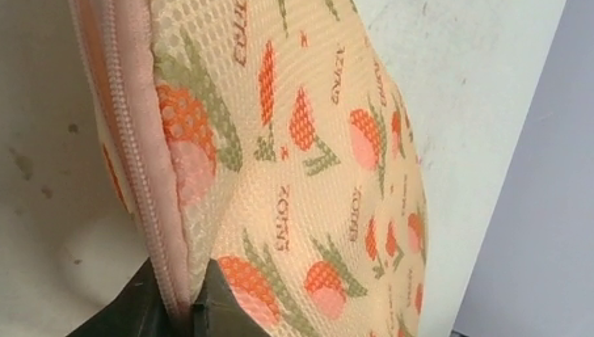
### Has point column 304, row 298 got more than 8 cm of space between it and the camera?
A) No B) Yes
B)

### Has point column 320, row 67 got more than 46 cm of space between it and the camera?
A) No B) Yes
A)

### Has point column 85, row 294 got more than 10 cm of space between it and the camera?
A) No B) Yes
B)

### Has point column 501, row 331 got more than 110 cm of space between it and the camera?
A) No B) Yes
A)

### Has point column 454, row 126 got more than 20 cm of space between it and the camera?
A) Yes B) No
A)

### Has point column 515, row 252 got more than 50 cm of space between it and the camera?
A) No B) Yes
B)

